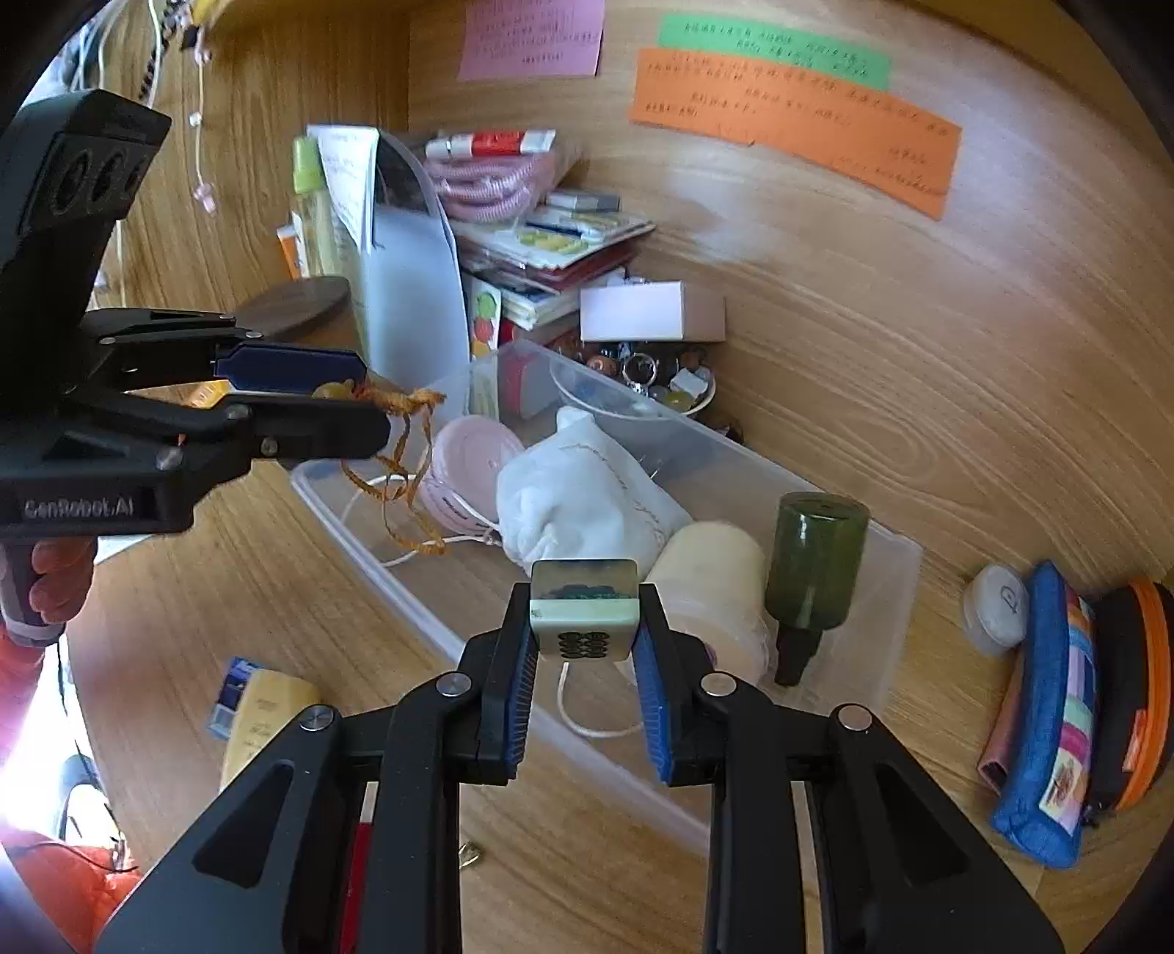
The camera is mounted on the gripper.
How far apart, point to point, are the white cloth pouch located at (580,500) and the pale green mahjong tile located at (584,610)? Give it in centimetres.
10.6 centimetres
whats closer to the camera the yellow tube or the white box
the yellow tube
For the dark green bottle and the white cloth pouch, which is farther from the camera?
the white cloth pouch
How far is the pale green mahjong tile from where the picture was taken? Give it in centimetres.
9.5 centimetres
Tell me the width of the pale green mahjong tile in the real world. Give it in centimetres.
2.4 centimetres
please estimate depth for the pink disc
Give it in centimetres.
21.9 centimetres
